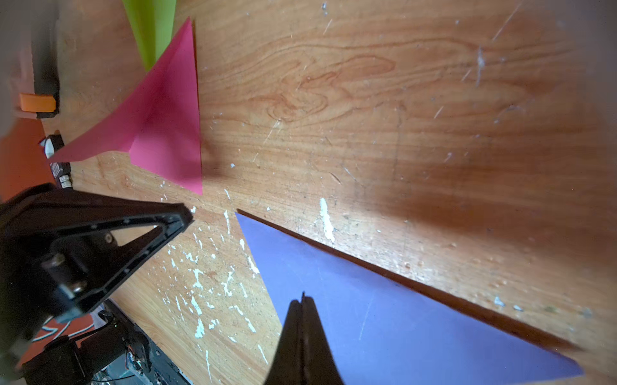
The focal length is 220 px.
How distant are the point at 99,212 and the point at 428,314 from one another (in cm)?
20.5

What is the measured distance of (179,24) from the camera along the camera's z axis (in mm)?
184

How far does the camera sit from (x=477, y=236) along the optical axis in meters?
0.10

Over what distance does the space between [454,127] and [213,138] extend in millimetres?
173

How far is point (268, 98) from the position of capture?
15.0 cm

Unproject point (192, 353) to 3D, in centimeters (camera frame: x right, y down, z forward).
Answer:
(-15.4, 21.5, 30.1)

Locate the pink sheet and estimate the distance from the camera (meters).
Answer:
[160,127], 0.231 meters

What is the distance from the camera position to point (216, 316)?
9.68 inches

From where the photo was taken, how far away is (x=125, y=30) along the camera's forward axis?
23.2 centimetres

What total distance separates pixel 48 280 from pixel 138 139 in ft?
0.61

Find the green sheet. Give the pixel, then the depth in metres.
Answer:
(150, 27), 0.206 metres

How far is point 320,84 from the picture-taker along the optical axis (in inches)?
5.05

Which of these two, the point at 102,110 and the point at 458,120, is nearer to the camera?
the point at 458,120

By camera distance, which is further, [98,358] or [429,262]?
[98,358]

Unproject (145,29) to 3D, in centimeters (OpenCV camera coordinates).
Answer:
(-15.3, -14.4, 20.9)

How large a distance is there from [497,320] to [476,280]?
2.0 cm

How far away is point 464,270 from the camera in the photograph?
10.7 centimetres

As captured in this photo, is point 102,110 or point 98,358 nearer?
point 102,110

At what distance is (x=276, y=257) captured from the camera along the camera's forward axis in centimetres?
17.5
